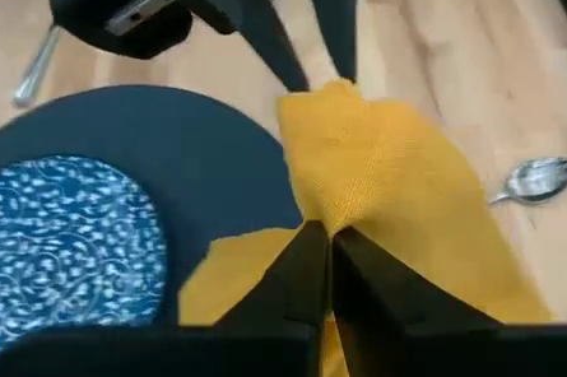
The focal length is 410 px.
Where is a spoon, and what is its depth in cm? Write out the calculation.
Location: (542, 176)
Edge pixels: (531, 159), (534, 203)
Span in the image = √((534 − 531)² + (203 − 159)²) = 44 px
Real span ≈ 4.1 cm
Distance = focal length × real span ÷ span in the image = 410 × 4.1 ÷ 44 = 38.2 cm
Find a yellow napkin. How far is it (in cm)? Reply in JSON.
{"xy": [382, 177], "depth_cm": 10.3}
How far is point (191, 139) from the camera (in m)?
0.40
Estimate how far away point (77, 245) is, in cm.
34.8
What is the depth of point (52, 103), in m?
0.41
